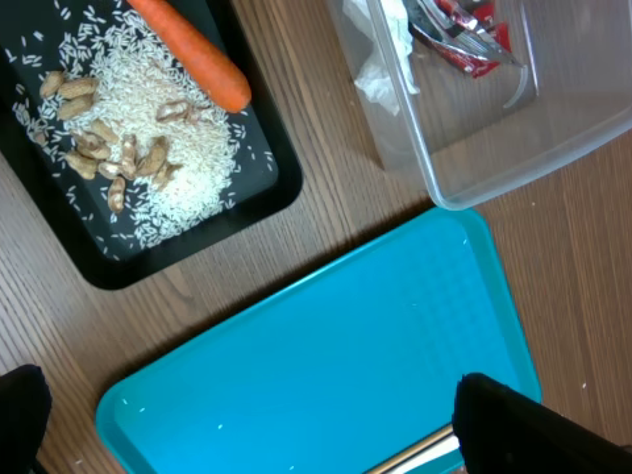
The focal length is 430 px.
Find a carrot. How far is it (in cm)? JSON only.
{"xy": [212, 70], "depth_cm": 30.9}
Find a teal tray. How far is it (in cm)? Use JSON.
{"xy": [308, 389], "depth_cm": 43.2}
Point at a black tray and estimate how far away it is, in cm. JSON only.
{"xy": [112, 262], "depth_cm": 35.9}
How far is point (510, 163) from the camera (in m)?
0.318
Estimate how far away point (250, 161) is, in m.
0.356
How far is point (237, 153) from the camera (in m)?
0.351
